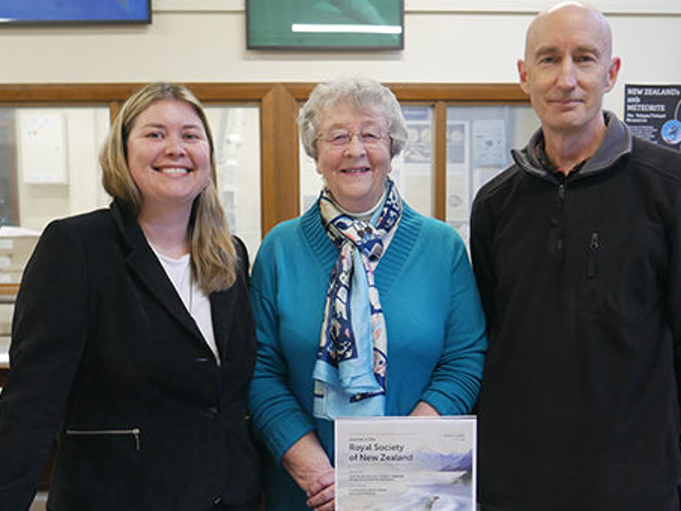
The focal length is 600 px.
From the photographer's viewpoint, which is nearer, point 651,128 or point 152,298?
point 152,298

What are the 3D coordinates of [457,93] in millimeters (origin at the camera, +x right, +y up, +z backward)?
(730, 1008, -3784)

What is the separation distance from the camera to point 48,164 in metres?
3.81

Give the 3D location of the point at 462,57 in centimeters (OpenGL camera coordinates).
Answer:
(76, 123, -378)

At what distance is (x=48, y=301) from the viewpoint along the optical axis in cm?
122

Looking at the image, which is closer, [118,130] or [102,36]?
[118,130]

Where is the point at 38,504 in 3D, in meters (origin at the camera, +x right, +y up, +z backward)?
(-1.58, -1.30, -3.11)

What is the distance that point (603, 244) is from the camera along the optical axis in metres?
1.39

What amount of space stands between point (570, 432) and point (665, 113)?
3.23 metres

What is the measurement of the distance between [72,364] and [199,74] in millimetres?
2794

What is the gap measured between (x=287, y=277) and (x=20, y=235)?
295 cm

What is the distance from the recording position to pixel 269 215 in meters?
3.80

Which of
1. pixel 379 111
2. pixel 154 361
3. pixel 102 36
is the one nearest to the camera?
pixel 154 361

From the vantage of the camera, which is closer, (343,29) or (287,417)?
(287,417)

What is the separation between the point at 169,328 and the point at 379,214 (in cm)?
63

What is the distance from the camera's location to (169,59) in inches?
144

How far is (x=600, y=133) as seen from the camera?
4.85 ft

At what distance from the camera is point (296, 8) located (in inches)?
143

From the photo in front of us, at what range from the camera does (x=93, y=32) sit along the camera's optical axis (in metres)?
3.61

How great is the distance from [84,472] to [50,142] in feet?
10.1

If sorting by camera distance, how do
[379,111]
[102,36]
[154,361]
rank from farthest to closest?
1. [102,36]
2. [379,111]
3. [154,361]

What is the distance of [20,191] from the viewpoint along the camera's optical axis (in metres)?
3.81

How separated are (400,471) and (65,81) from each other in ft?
10.9
